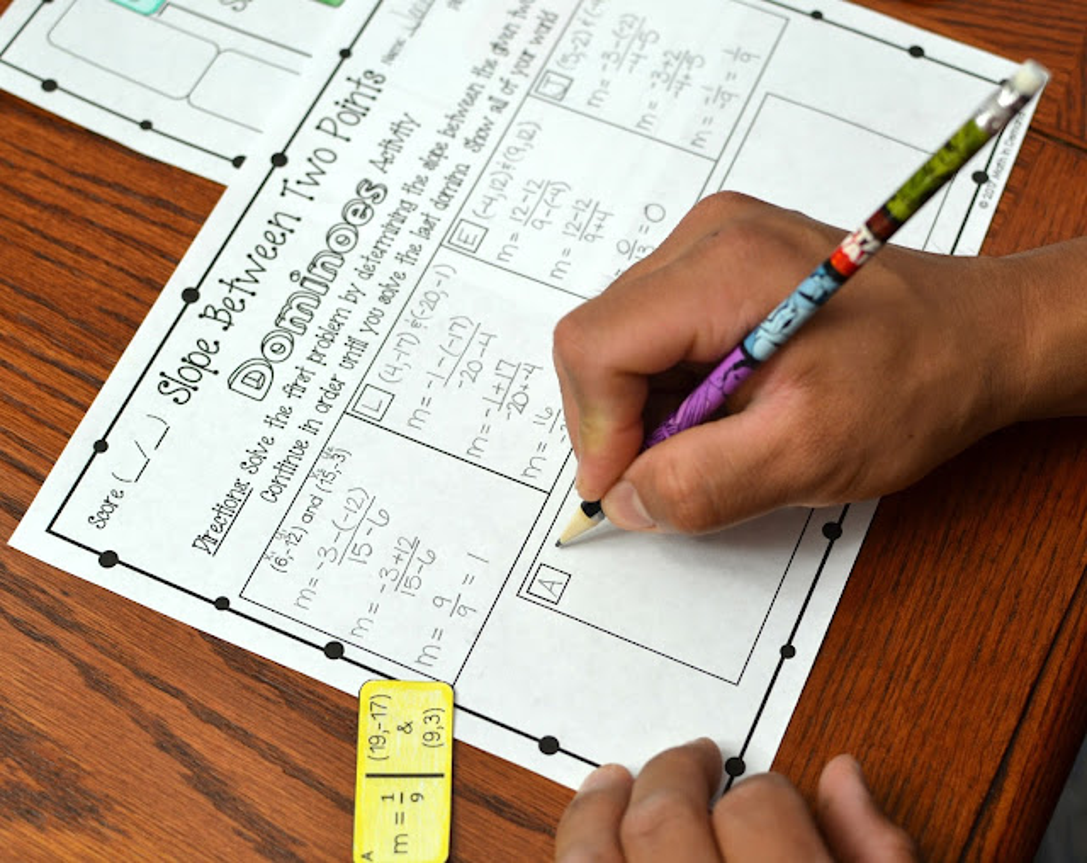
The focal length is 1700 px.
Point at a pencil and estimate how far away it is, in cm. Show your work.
Position in the image: (838, 267)
Edges: (556, 542), (1041, 67)
Span in pixels = √((1041 − 556)² + (542 − 67)²) = 679 px
Real span ≈ 17.2 cm
Distance from the camera = focal length × real span / span in pixels = 1700 × 17.2 / 679 = 43.1 cm
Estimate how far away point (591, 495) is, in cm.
50.0
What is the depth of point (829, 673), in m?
0.506
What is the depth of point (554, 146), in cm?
58.5
